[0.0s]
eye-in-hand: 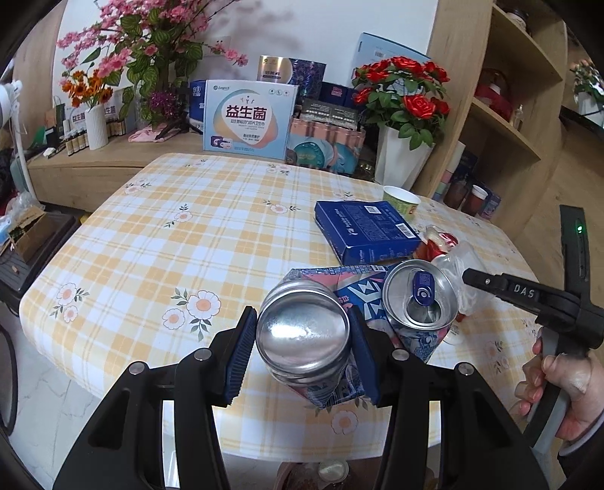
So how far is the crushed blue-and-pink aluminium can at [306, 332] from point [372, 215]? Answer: roughly 321 mm
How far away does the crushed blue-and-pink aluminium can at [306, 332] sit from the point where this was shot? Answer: roughly 104 mm
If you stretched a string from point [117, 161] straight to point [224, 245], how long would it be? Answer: roughly 638 mm
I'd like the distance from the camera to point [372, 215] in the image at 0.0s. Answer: roughly 384 mm
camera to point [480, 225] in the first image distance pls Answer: roughly 600 mm
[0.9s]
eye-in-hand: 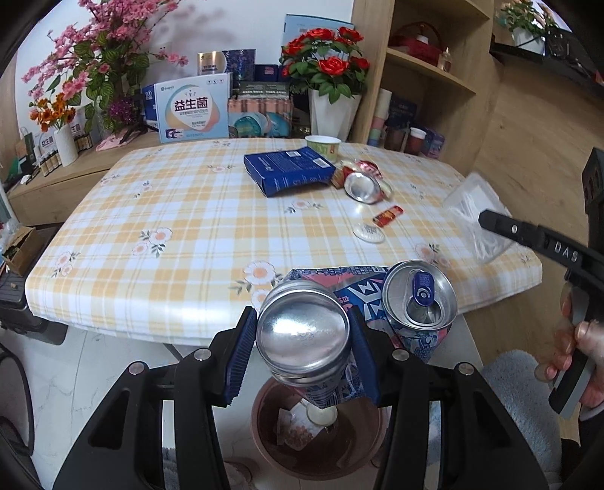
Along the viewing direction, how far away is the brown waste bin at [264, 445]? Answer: roughly 313 mm
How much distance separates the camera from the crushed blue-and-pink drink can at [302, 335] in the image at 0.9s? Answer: roughly 105 mm
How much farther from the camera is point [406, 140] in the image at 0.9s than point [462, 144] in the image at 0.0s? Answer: 234 mm
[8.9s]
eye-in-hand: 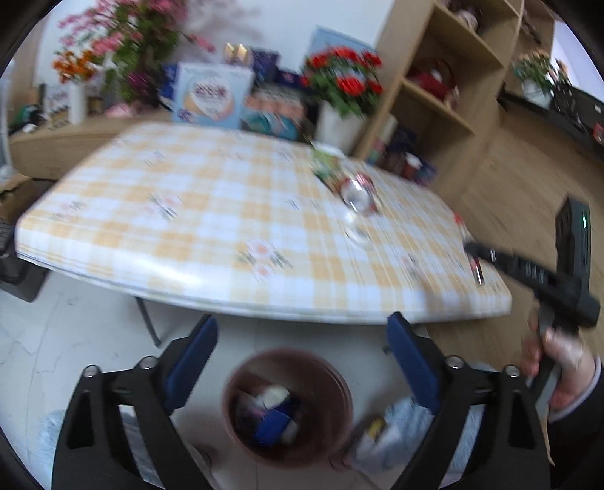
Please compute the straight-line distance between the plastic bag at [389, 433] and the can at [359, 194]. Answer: roughly 508 mm
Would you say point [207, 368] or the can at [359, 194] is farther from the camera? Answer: point [207, 368]
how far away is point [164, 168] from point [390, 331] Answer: roughly 477 mm
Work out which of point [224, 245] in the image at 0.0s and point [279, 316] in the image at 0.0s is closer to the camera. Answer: point [279, 316] in the image at 0.0s
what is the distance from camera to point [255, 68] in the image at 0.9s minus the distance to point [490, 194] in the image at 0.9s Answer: roughly 510 mm
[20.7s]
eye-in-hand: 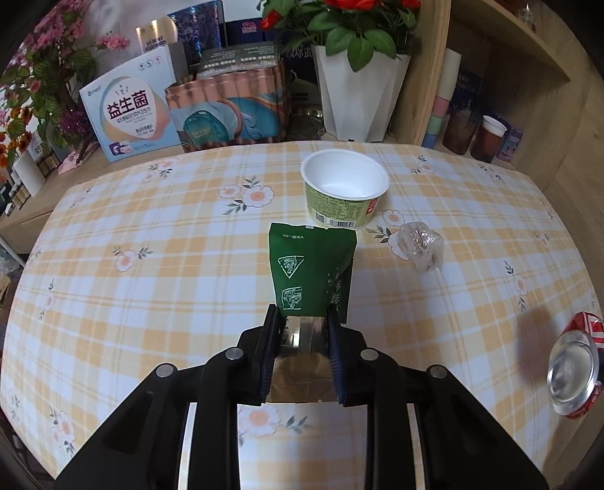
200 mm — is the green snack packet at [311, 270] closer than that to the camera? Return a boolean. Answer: true
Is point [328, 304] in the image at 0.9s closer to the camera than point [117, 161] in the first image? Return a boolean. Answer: true
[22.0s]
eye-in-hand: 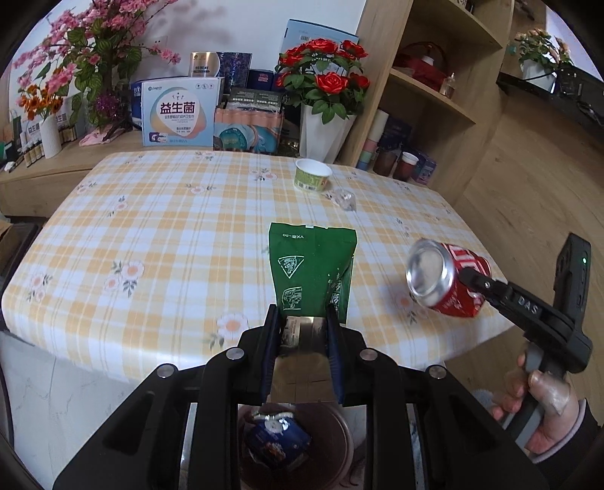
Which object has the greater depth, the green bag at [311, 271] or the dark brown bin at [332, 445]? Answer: the dark brown bin
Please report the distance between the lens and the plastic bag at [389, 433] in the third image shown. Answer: roughly 340 mm
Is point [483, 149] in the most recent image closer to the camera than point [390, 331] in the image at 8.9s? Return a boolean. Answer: false
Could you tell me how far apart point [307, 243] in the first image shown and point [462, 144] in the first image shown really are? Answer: roughly 601 mm
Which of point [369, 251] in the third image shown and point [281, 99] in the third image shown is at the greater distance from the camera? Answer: point [281, 99] in the third image shown
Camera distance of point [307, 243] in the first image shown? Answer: roughly 354 mm
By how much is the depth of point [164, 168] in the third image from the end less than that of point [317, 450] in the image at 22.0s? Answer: 72 mm
